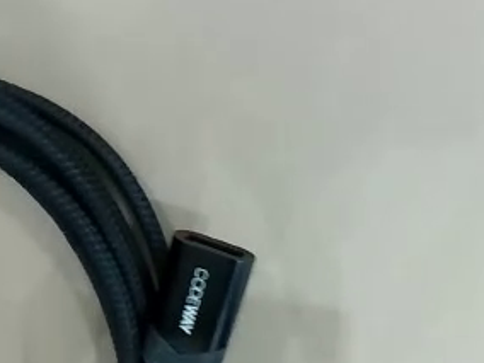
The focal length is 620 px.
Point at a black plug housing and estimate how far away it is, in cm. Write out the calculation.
Position in the image: (203, 278)
Endpoints: (154, 306), (231, 330)
Apparent span = √((231 - 154)² + (330 - 306)²) = 81 px
Physical span ≈ 1.7 cm
Distance from the camera = focal length · physical span / apparent span = 620 · 1.7 / 81 = 13.0 cm
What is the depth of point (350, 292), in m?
0.152
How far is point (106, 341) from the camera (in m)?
0.152
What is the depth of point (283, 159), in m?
0.142
